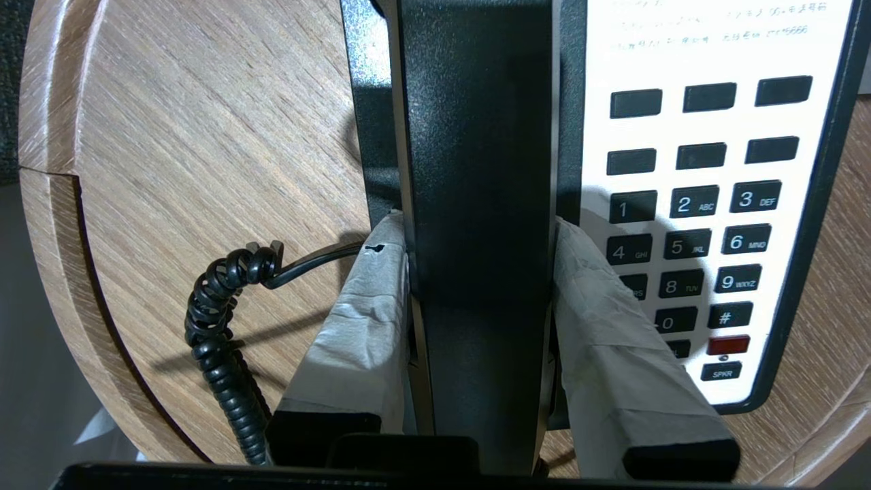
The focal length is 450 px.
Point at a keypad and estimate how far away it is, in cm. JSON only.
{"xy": [694, 199], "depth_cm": 14.8}
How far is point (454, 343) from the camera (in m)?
0.132
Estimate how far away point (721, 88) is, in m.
0.134
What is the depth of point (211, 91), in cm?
18.0
